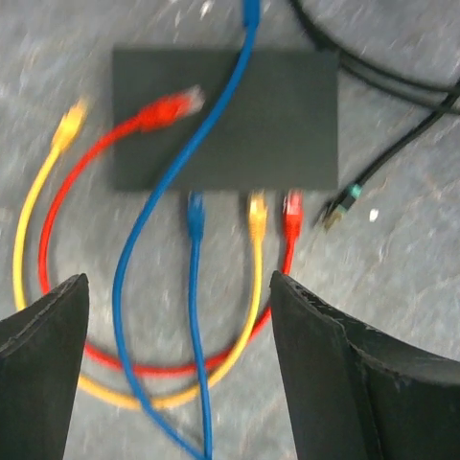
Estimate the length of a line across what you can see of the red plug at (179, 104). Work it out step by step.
Actual size ≈ 4.9 cm
Endpoints: (139, 123), (202, 94)
Size in the image = √((202 - 139)² + (123 - 94)²) = 69 px
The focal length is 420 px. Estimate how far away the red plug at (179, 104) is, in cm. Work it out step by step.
Distance = focal length × actual size / size in the image = 420 × 4.9 / 69 = 29.8 cm
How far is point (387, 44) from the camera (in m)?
0.319
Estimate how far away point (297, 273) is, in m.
0.322
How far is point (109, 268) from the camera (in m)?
0.310
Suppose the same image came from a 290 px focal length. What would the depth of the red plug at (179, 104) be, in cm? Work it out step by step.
Distance = focal length × actual size / size in the image = 290 × 4.9 / 69 = 20.6 cm
